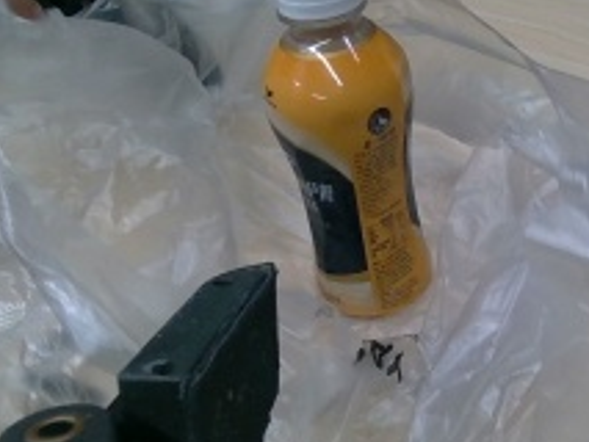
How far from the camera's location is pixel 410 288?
0.285 meters

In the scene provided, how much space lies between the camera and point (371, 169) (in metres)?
0.237

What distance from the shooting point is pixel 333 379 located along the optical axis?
0.263 metres

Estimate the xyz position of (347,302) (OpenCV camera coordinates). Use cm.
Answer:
(2.6, 3.9, 28.5)

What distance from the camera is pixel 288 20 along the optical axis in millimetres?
218

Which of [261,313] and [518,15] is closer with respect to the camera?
[261,313]

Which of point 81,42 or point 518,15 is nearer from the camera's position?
point 81,42

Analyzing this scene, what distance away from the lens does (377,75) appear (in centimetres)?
21.9

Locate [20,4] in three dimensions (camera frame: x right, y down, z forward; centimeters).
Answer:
(-11.2, -9.0, 28.2)

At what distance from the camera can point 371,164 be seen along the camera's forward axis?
9.25 inches

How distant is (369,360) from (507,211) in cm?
10.1

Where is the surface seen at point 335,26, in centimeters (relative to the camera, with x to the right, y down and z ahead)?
(1.5, -6.8, 21.6)

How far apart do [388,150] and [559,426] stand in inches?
5.20

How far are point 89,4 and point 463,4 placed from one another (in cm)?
34.3

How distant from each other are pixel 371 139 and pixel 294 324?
109 millimetres

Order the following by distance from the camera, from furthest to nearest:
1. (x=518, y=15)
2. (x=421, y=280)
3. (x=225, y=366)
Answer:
(x=518, y=15)
(x=421, y=280)
(x=225, y=366)

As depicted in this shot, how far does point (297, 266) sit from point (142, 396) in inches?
9.98

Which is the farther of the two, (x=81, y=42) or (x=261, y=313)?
(x=81, y=42)

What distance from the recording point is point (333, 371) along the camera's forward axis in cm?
26.7

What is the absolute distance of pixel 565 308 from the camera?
25.5 cm

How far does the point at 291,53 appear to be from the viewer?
0.731 feet

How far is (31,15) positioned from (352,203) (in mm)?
159

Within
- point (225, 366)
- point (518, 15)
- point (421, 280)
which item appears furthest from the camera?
point (518, 15)
